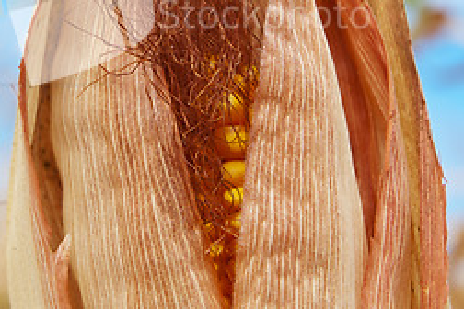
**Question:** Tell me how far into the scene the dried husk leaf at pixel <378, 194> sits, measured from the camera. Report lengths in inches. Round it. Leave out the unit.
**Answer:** 10

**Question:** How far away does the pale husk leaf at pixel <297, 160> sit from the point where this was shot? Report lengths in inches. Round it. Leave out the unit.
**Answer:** 10

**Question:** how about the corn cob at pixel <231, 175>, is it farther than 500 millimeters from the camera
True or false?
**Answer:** False

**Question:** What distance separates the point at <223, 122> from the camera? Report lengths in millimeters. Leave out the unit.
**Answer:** 258

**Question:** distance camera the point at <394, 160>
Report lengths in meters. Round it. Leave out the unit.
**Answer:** 0.26

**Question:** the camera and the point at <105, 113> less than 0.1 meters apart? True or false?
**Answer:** False

